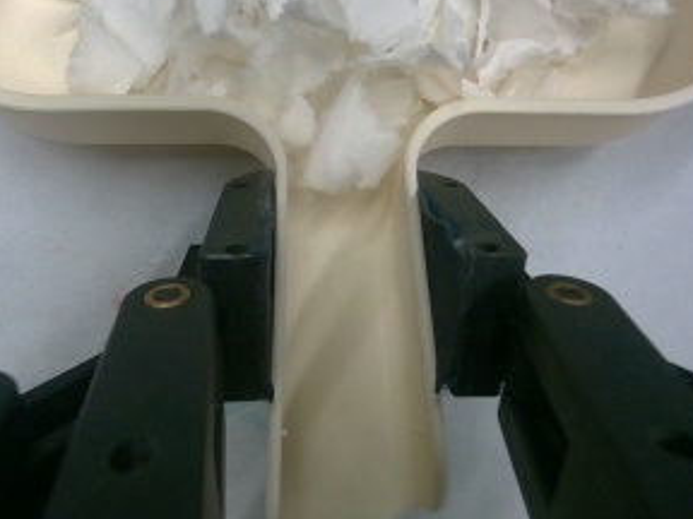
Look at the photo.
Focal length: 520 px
[request] What distance is the scraps at [345, 34] from the camera at? Answer in mm. Roughly is fine.
[reply] About 94 millimeters from the camera.
[request] Find the difference in distance from the camera, pixel [111, 200] versus pixel [49, 412]. Answer in mm. Roughly is fine.
[reply] Around 58 millimeters deeper.
[request] What's the camera depth reading for pixel [297, 61]? Answer in mm. Roughly is fine.
[reply] Somewhere near 95 millimeters.
